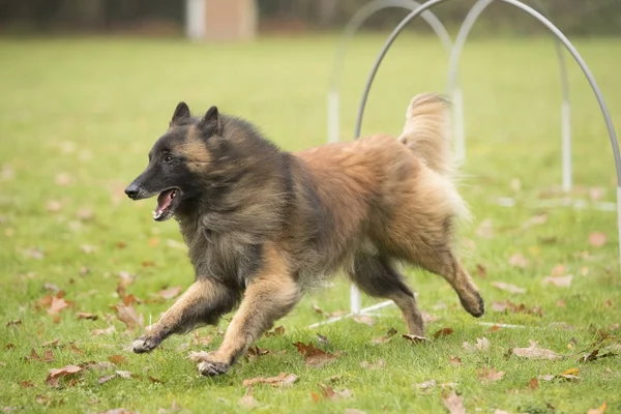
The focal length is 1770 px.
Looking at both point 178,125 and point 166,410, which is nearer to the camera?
point 166,410

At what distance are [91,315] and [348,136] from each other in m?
21.8

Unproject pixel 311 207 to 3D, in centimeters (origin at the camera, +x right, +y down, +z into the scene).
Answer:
(0, 0, 1098)

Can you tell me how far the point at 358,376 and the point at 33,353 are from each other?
7.68 ft

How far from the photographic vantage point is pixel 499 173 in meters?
26.4

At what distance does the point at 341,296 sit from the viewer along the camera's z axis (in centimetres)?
1526

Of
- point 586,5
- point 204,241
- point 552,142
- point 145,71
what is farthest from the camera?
point 586,5

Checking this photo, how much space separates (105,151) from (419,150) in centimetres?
1888

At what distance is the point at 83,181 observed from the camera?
2559 centimetres

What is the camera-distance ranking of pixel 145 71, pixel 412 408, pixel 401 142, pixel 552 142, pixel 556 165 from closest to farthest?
pixel 412 408, pixel 401 142, pixel 556 165, pixel 552 142, pixel 145 71

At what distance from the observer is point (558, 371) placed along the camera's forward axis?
32.8 feet

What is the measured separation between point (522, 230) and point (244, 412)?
10.8m

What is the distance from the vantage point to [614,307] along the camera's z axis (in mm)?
13492

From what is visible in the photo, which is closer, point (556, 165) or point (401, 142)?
point (401, 142)

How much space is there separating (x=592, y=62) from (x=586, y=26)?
61.3ft

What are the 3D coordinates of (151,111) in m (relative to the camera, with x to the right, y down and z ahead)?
(-3.92, -2.36, 43.72)

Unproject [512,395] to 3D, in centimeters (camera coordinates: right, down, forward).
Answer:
(104, 97, 909)

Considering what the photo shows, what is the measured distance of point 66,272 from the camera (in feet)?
53.7

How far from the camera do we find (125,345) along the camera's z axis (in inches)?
462

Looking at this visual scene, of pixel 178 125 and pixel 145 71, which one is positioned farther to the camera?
pixel 145 71

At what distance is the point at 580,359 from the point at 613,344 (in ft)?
2.96

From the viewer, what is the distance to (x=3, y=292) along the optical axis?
48.8 ft

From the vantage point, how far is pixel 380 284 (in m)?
12.7
